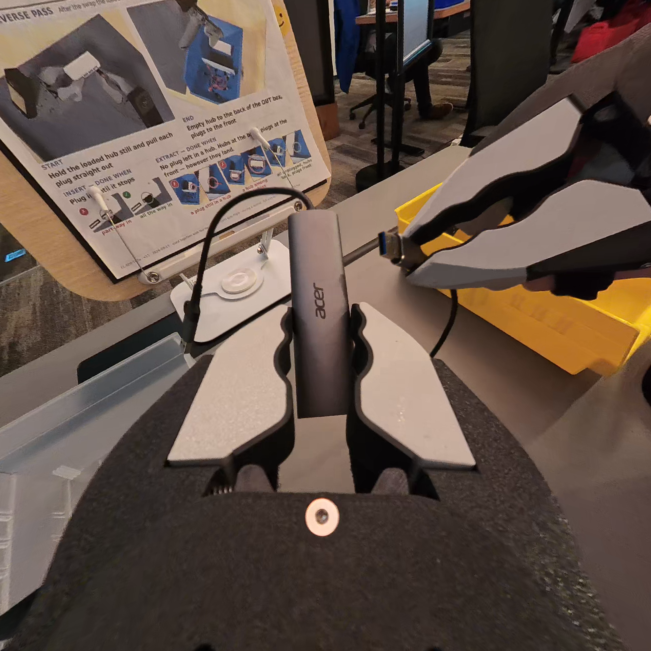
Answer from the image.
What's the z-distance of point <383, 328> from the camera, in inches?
4.3

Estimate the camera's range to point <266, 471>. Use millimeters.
73

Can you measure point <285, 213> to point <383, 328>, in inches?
11.2

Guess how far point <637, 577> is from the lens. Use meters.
0.209

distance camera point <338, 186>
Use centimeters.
215.6

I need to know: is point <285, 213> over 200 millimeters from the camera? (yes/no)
yes

